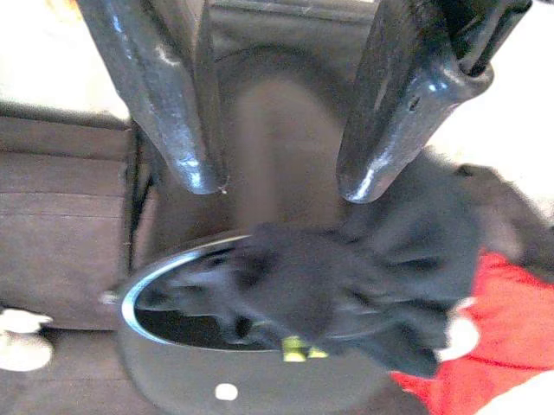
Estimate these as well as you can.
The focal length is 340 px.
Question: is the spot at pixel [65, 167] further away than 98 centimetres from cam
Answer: no

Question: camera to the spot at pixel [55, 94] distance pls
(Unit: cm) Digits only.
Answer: 71.7

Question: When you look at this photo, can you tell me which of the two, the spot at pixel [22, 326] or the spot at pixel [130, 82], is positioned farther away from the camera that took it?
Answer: spot at pixel [22, 326]

